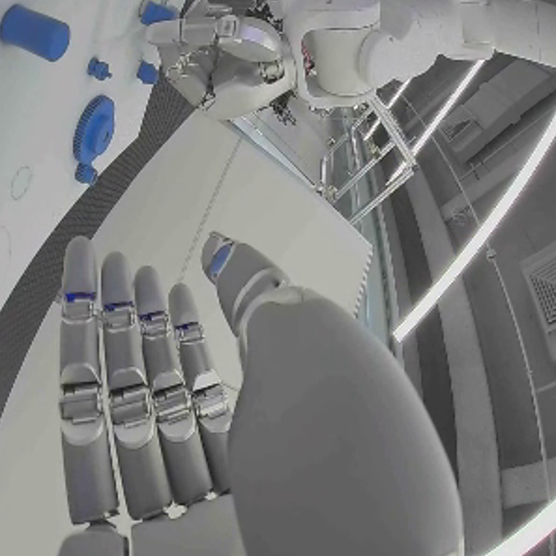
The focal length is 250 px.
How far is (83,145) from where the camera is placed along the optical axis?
0.196 m

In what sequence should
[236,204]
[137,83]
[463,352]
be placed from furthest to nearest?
[463,352] > [236,204] > [137,83]

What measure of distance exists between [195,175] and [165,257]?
0.365 meters

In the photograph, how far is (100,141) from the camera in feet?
0.706

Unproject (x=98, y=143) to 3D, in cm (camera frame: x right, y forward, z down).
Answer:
(-17.9, 21.2, -12.1)

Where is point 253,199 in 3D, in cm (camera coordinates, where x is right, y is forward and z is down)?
(-12.5, 133.4, -33.6)

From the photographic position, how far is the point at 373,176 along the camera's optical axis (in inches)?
126.96

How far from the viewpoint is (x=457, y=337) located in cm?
209.7

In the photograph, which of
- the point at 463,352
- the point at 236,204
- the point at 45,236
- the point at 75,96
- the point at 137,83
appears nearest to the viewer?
the point at 75,96

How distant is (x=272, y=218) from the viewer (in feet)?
4.504

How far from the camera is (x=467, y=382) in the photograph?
186.2 centimetres

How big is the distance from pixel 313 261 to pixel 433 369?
1.639 m

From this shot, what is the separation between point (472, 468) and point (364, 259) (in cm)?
171.7

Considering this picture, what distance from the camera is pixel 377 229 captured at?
2971 millimetres

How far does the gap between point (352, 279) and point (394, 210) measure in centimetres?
204.5

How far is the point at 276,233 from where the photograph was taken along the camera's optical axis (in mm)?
1379

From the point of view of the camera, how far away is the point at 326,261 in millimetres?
1509

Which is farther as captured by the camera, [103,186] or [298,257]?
[298,257]

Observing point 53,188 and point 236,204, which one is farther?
point 236,204

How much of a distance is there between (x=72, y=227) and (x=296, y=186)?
1266 mm

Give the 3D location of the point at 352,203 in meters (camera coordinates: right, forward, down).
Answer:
(0.937, 3.123, -0.772)

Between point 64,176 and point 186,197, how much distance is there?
105.3 cm
